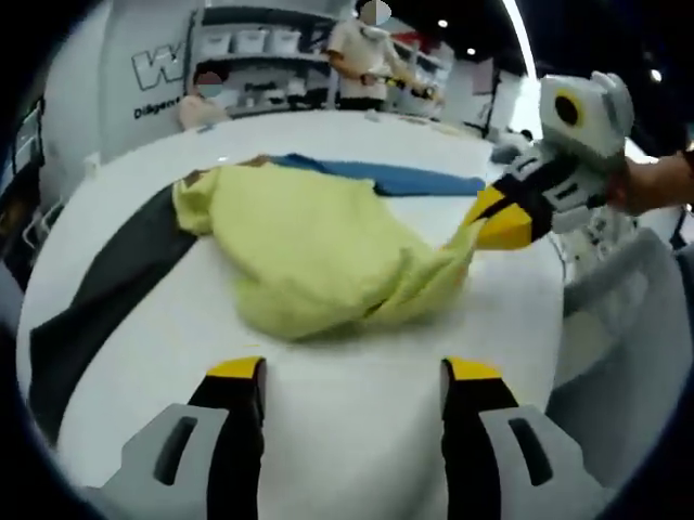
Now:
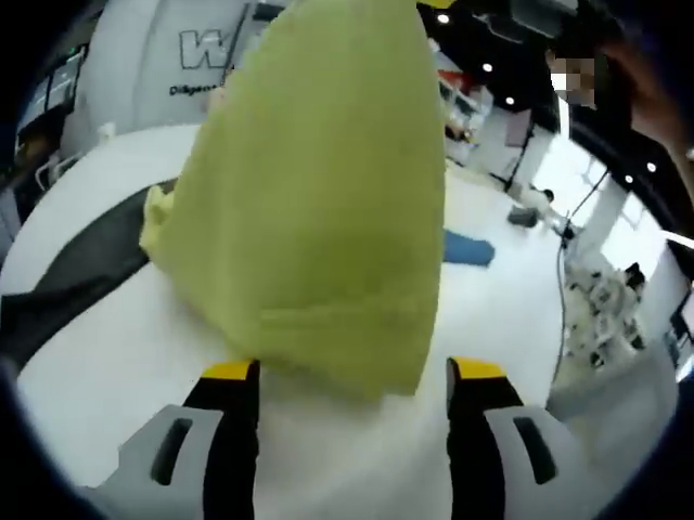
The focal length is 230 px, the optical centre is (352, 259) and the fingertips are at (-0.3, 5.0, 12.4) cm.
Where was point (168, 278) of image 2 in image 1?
[224, 247]
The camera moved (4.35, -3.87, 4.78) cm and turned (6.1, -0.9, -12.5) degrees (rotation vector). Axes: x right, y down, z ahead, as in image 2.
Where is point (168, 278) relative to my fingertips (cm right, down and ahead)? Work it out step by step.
Same point in image 1: (224, 247)
Lens distortion: too large to triangulate
Depth by eye ≈ 15.2 cm
Right of the camera ≈ -16.0 cm
Down from the camera ≈ 1.7 cm
Offset = (right, down, depth) − fingertips = (-16.0, 1.7, 15.2) − (-0.3, 5.0, 12.4) = (-15.7, -3.3, 2.8) cm
If I closed now, would that point be between the fingertips? no
